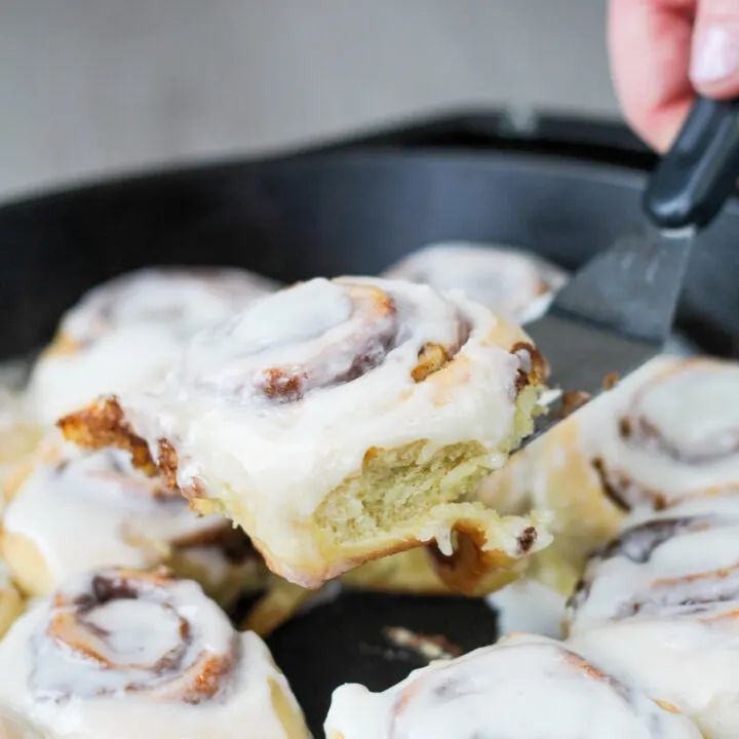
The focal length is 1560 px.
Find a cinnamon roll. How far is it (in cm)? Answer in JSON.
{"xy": [343, 426], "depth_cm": 28.3}
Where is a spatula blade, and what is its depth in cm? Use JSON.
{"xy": [612, 315], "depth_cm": 33.8}
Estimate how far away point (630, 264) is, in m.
0.345
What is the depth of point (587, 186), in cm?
43.7
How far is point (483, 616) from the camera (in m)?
0.348
